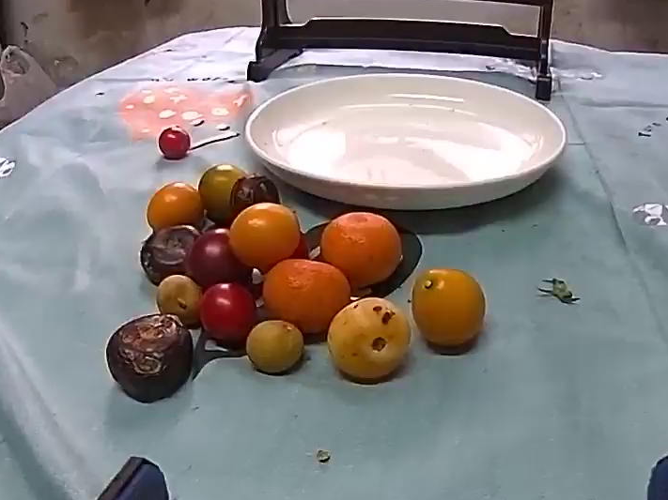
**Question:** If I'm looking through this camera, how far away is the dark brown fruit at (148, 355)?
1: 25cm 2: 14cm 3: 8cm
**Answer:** 1: 25cm

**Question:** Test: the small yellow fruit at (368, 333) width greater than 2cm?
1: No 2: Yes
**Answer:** 2: Yes

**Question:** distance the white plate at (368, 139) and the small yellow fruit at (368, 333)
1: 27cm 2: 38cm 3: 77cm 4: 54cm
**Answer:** 1: 27cm

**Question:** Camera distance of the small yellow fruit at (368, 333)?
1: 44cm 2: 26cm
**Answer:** 2: 26cm

